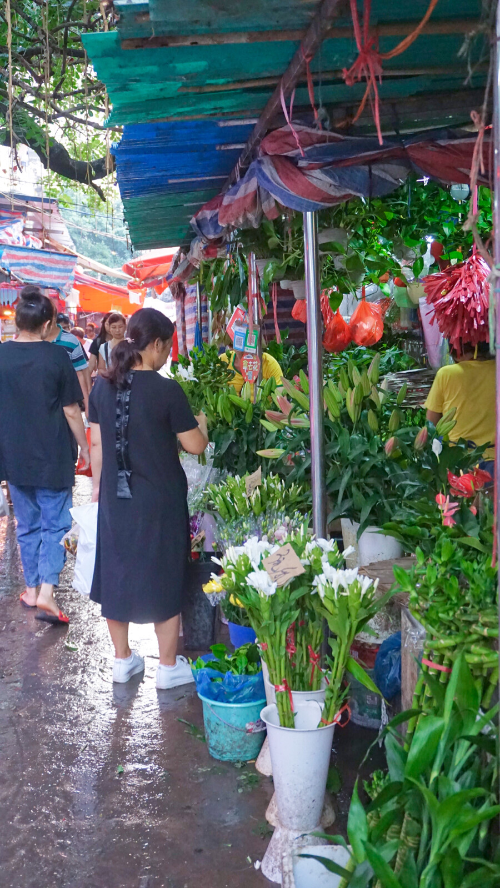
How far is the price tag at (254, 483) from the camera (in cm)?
335.0
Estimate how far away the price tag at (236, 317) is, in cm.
492.6
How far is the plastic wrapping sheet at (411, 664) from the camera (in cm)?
221.9
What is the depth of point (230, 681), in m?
2.916
